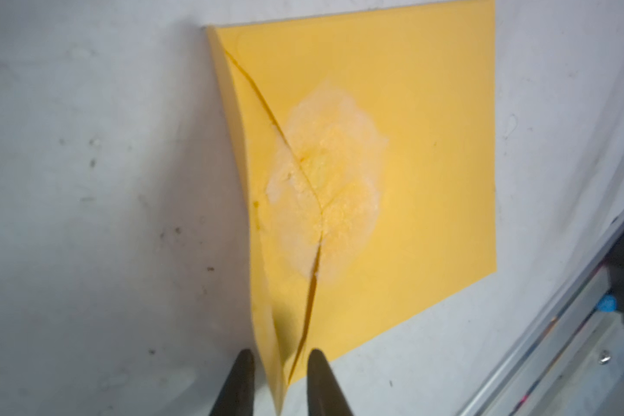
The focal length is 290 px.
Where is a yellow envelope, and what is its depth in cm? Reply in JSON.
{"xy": [358, 97], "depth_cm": 9.3}
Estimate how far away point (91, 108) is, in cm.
6.9
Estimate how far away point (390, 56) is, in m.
0.10
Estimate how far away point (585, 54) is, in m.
0.14
